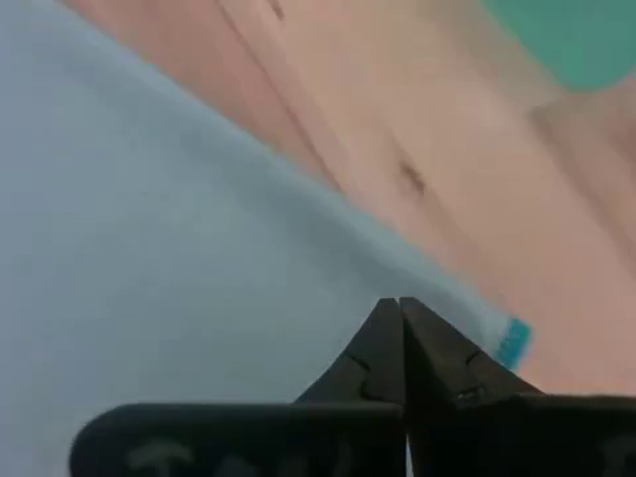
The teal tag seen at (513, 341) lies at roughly 5.1 in from the camera.
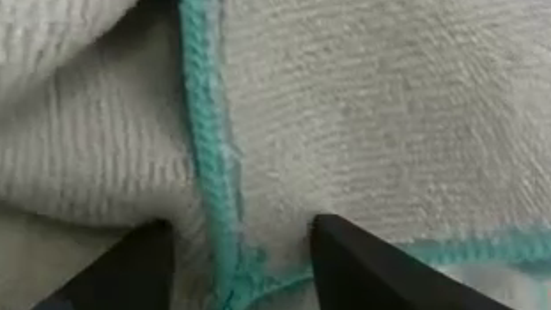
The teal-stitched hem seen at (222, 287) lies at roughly 4.0 in from the camera.
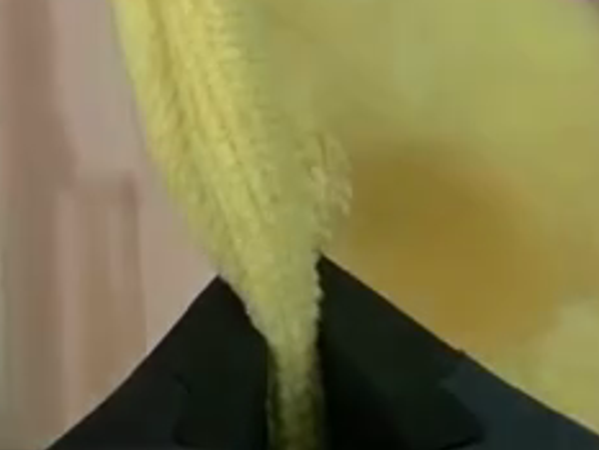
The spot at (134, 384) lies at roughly 2.8 in from the camera.
